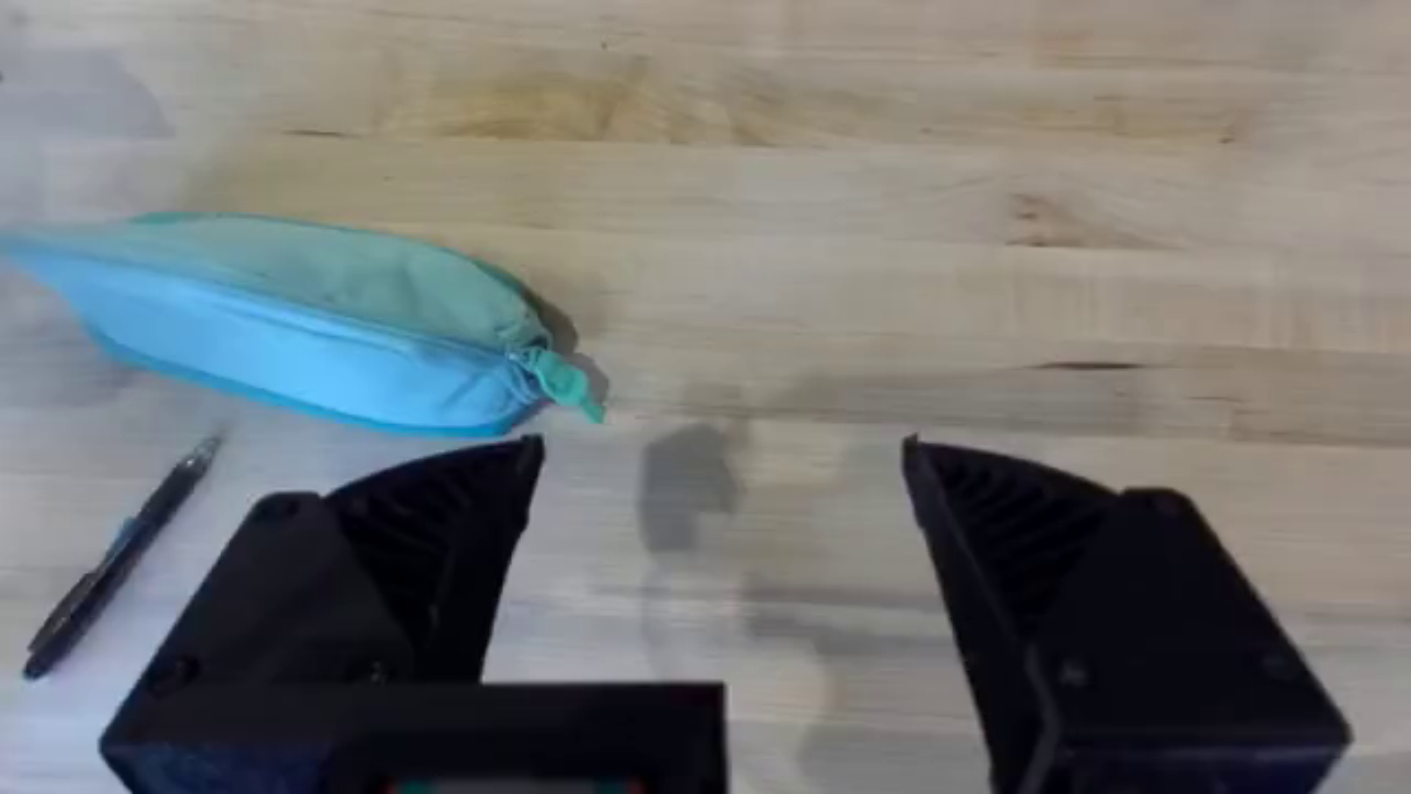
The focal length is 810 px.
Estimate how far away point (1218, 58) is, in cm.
40.3
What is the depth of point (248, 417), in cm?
40.8
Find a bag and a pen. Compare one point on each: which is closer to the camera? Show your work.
Bag: pixel (349, 323), depth ≈ 32.1 cm
Pen: pixel (76, 614), depth ≈ 39.5 cm
Comparison: 32.1 < 39.5
Closer: bag
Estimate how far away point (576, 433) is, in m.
0.401
